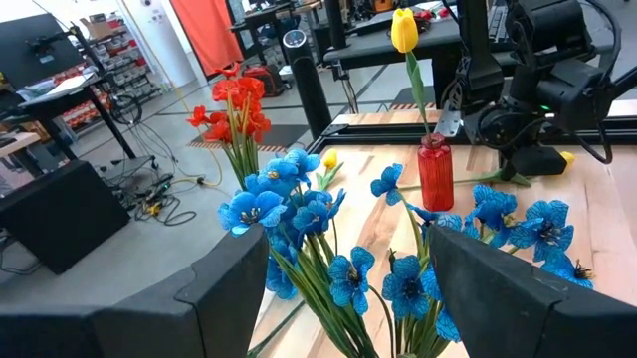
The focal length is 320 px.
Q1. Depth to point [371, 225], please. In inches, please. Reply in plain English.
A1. Seen from the camera, point [371, 225] lies at a depth of 22.5 inches.

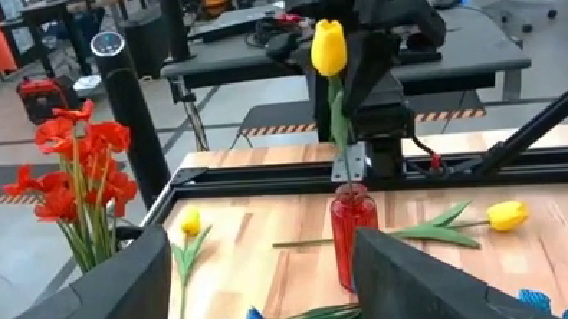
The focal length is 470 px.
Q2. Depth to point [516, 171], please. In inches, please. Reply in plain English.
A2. Seen from the camera, point [516, 171] lies at a depth of 28.7 inches.

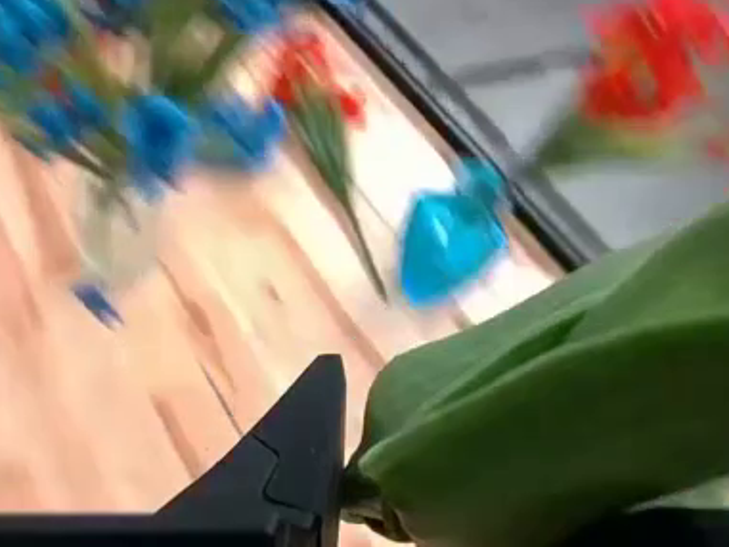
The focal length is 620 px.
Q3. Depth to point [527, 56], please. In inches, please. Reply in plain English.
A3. Seen from the camera, point [527, 56] lies at a depth of 99.6 inches.

